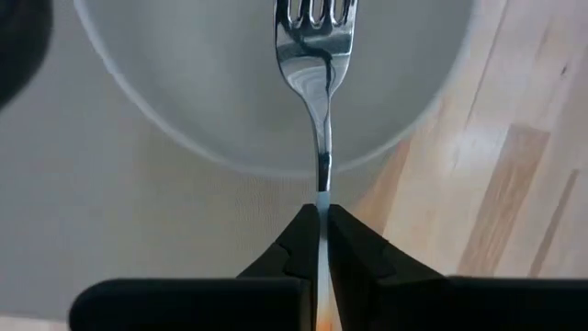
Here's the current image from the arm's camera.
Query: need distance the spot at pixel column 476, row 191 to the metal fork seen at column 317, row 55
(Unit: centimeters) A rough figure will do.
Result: 22 cm
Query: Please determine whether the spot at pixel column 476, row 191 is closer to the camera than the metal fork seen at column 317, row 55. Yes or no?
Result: no
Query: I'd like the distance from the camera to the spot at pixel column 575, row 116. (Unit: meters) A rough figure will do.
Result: 0.26 m
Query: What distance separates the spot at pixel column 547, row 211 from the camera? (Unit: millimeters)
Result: 280 mm
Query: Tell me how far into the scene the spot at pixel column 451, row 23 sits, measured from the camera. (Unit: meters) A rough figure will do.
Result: 0.20 m
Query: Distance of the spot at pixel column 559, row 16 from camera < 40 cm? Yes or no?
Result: yes
